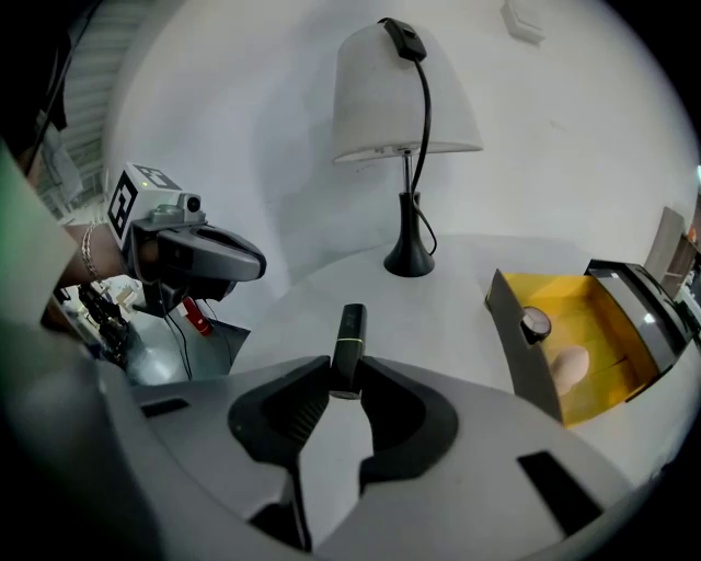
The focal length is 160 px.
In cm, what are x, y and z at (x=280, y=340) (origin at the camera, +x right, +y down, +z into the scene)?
(-9.8, 9.2, 22.0)

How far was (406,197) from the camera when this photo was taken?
0.24 metres

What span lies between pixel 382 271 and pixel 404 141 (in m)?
0.23

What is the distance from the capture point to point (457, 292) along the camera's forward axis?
23.4 cm

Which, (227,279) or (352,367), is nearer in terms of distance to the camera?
(352,367)

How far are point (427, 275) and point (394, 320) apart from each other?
11.9 cm

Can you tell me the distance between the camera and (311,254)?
55.0 cm

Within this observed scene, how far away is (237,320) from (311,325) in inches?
45.90

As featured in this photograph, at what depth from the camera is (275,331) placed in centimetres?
23.6

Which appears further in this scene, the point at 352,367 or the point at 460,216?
the point at 460,216

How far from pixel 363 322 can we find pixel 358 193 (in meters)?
0.37

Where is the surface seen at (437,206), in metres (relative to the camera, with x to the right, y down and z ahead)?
(0.223, -0.176, 0.365)

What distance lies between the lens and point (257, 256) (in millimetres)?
147

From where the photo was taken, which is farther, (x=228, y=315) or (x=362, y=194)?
(x=228, y=315)

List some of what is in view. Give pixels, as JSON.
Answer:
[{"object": "pale egg-shaped sponge", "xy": [569, 368]}, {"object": "gold band", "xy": [349, 339]}, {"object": "white table lamp", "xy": [405, 103]}, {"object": "small round jar", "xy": [533, 323]}, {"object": "open box", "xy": [581, 340]}]

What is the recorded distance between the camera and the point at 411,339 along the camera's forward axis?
189mm

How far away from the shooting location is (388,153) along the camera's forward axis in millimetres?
209

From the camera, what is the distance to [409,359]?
0.549 ft
